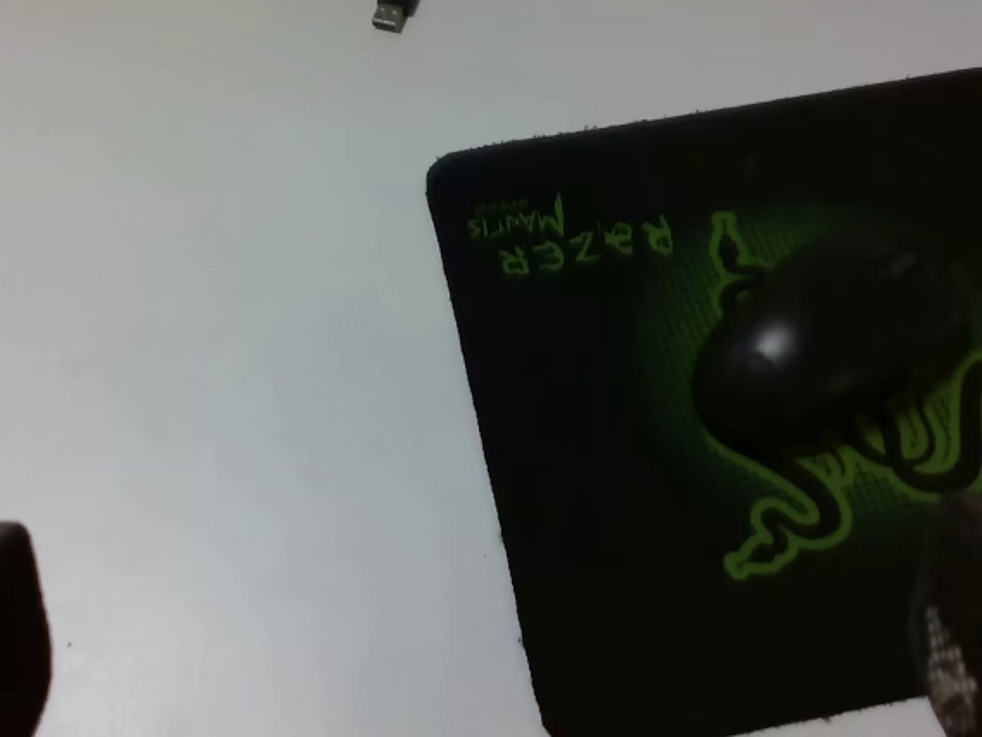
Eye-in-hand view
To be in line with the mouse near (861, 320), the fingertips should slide 0.14 m right.
